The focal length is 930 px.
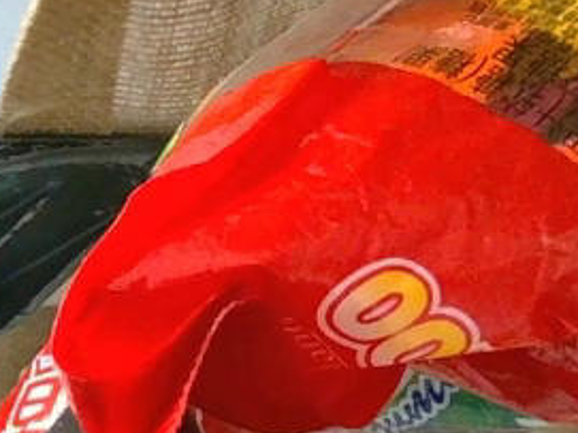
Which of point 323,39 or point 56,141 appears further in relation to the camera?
point 56,141

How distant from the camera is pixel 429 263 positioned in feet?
0.341

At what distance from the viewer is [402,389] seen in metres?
0.110

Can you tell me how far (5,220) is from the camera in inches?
9.53

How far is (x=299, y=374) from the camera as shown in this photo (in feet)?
0.348

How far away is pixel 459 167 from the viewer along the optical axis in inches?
4.20

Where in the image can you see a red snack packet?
[532, 158]

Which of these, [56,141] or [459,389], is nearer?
[459,389]

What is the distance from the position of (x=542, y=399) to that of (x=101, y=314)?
54 millimetres

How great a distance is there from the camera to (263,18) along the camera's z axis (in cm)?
24.5

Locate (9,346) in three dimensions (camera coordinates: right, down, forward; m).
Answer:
(-0.088, 0.041, 0.279)

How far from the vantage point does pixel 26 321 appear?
26.9 cm

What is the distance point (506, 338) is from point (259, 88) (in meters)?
0.041

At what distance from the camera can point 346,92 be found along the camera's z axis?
11.0 centimetres

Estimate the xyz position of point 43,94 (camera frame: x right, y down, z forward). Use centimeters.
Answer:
(-6.1, -3.0, 22.6)

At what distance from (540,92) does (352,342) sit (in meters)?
0.037
